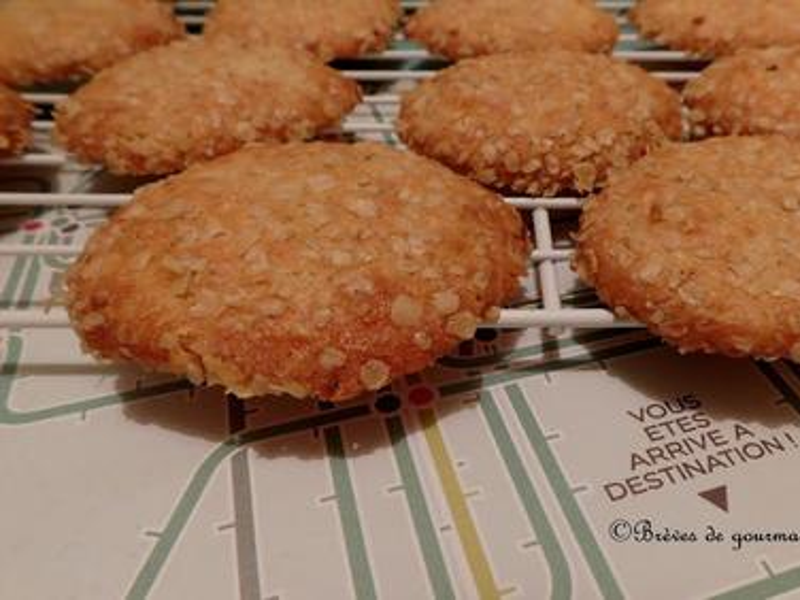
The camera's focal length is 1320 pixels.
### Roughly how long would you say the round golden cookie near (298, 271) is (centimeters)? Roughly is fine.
7 cm

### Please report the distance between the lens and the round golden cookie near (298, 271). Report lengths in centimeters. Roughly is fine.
21 cm

